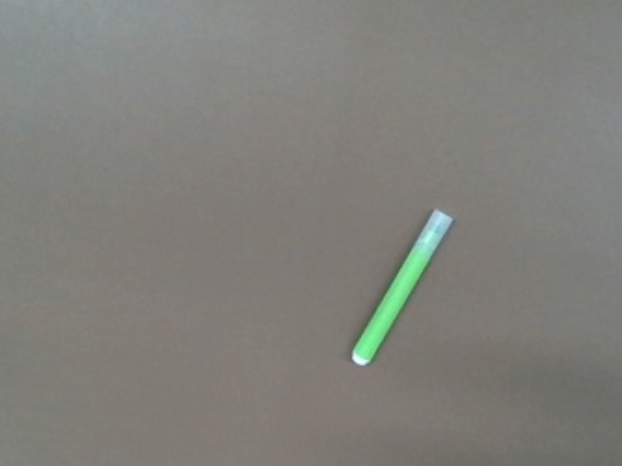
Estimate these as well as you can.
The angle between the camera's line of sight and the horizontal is 83°.
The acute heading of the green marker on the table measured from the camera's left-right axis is 62°.
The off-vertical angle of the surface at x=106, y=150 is 90°.
